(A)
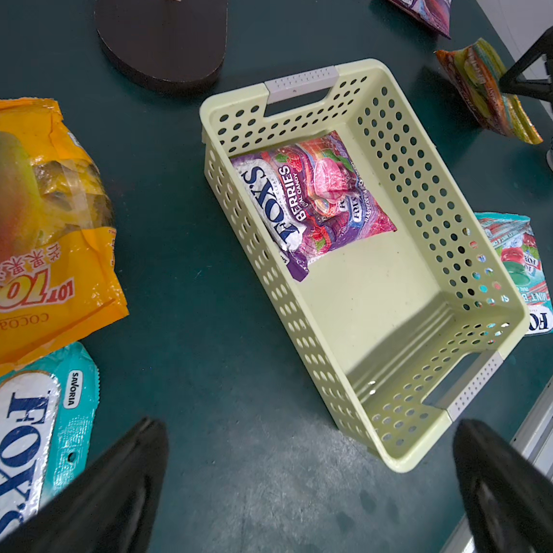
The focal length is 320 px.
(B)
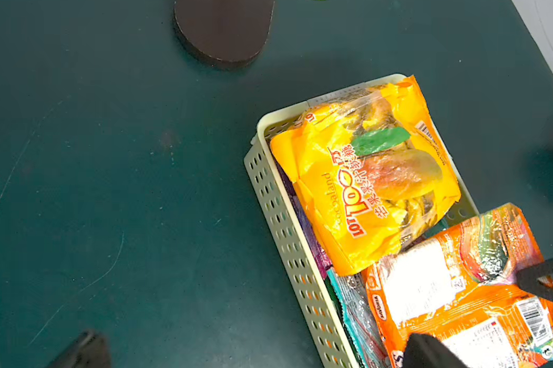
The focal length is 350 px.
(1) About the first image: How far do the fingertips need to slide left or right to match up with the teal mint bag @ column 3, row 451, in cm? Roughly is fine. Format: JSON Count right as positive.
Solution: {"right_cm": -18}
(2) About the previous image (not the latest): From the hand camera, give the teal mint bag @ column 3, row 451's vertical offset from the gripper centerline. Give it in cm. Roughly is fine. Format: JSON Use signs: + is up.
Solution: {"up_cm": -10}
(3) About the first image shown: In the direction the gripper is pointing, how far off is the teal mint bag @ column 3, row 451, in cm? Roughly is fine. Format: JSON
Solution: {"result_cm": 6}
